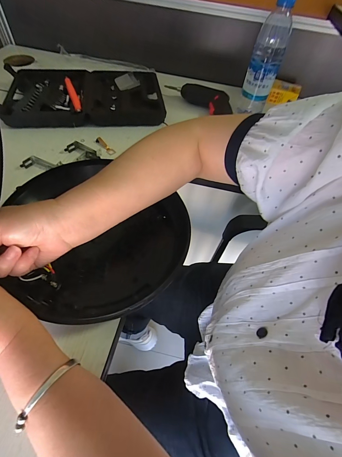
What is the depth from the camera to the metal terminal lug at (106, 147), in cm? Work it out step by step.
Opposite edges: (96, 138), (113, 154)
True span across the view ≈ 4.7 cm
Apparent span = √((113 − 96)² + (154 − 138)²) = 23 px
Focal length ≈ 240 px
Distance = focal length × true span / apparent span = 240 × 4.7 / 23 = 49.0 cm
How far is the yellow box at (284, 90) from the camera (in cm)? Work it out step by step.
Opposite edges: (270, 90), (298, 98)
True span across the view ≈ 7.4 cm
Apparent span = √((298 − 270)² + (98 − 90)²) = 29 px
Distance = focal length × true span / apparent span = 240 × 7.4 / 29 = 61.2 cm
